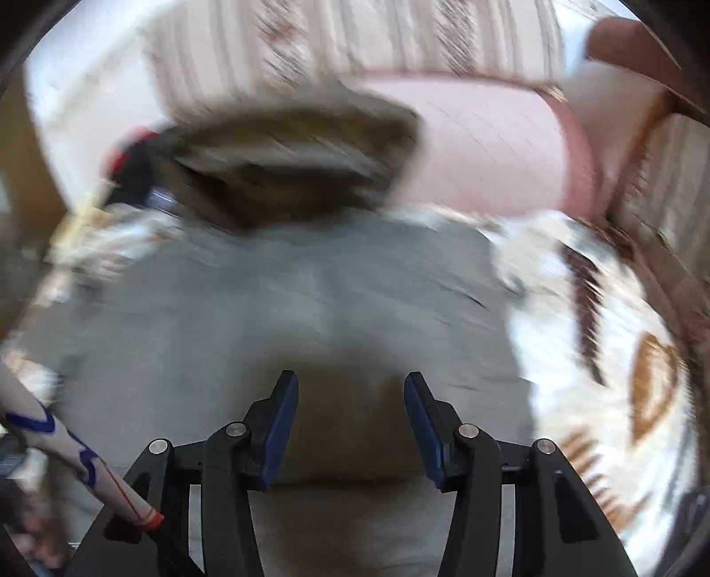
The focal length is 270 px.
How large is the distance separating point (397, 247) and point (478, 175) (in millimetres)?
200

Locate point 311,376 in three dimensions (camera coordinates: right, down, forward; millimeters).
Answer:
(-28, 48, 186)

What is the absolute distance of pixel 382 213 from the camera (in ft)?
1.07

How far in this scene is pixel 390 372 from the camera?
17.7 centimetres

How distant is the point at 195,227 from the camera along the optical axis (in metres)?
0.30

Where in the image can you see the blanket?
[599,355]

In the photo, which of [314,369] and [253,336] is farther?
[253,336]

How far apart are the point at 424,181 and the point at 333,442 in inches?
13.84

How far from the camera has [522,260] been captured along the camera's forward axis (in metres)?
0.29

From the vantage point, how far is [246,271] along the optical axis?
0.28m

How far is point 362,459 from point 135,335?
0.27 meters

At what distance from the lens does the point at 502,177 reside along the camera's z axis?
32.5cm

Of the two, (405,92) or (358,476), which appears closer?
(358,476)

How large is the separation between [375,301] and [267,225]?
180 mm

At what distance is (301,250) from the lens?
0.29 metres

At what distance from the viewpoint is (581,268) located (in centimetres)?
25.9

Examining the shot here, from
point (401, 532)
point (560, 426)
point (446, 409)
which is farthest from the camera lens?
point (560, 426)

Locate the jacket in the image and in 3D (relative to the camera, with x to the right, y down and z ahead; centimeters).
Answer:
(266, 320), at (-7.3, 1.1, 22.8)

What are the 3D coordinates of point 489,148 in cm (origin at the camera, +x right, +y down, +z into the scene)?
(19.9, -22.9, 30.7)
